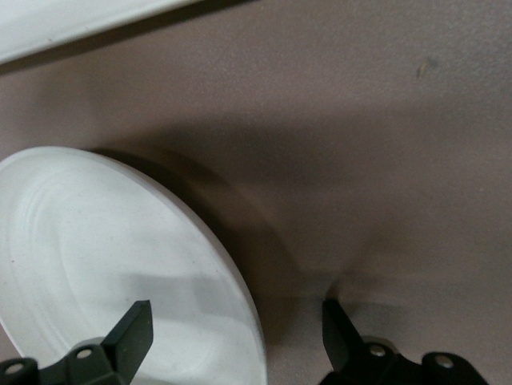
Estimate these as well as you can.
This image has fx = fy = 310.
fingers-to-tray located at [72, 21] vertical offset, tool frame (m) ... up: 0.141
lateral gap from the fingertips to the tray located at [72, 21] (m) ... left: 0.075
